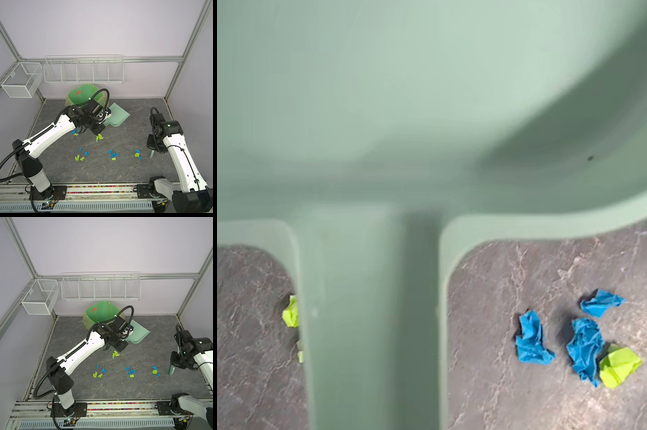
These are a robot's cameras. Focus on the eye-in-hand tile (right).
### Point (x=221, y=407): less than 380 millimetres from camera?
yes

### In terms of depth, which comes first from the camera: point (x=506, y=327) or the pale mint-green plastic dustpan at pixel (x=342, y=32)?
the pale mint-green plastic dustpan at pixel (x=342, y=32)

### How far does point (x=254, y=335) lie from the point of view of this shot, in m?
0.304 metres

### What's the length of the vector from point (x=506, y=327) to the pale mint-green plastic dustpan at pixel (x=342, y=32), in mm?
239 millimetres

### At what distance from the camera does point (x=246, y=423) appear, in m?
0.298 metres

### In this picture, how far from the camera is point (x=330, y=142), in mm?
111 millimetres

